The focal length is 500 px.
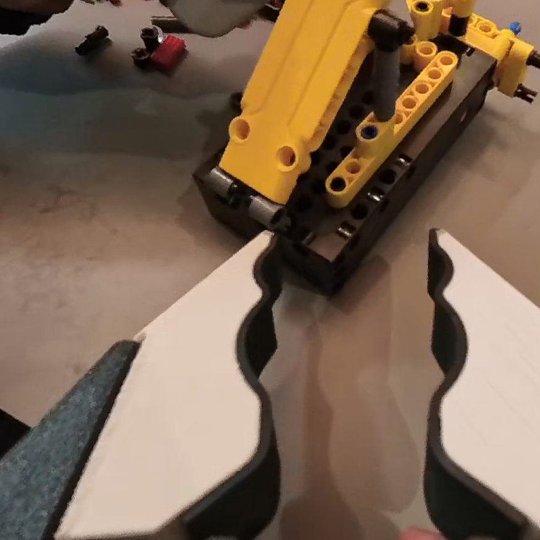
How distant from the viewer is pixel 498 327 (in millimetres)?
89

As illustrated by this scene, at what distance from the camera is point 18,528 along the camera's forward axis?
0.225 feet

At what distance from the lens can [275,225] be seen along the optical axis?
15.0cm

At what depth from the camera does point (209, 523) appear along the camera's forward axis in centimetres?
6.7

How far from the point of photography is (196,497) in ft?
0.22

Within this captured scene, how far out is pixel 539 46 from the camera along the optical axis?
0.736 ft

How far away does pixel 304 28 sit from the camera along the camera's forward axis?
132mm

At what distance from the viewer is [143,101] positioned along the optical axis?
8.59 inches

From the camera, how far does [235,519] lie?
0.07 meters
